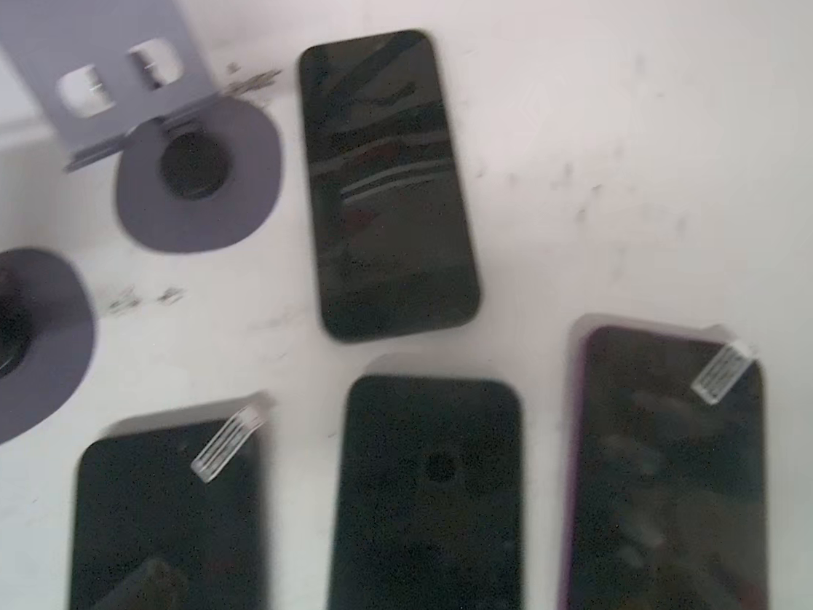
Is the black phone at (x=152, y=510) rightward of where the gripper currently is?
No.

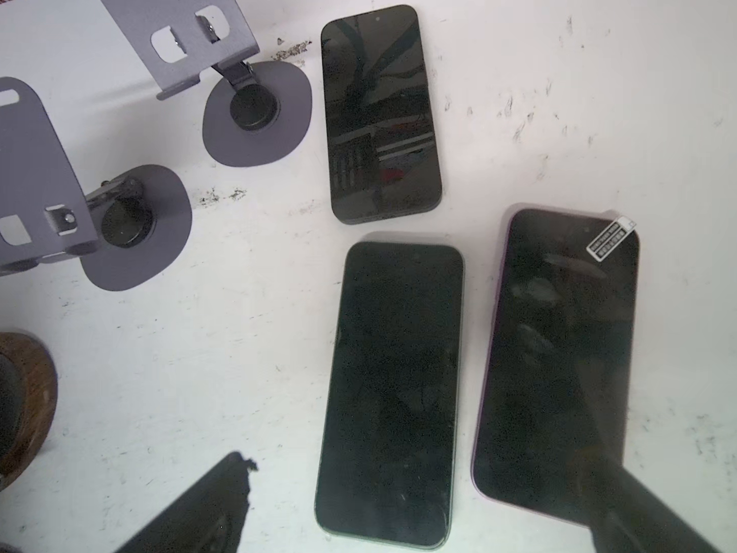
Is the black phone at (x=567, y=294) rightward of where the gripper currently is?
Yes.

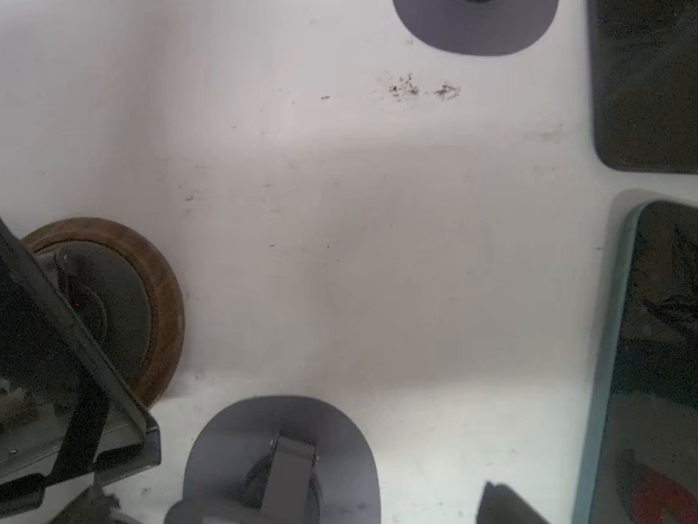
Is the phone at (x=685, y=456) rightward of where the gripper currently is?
Yes.

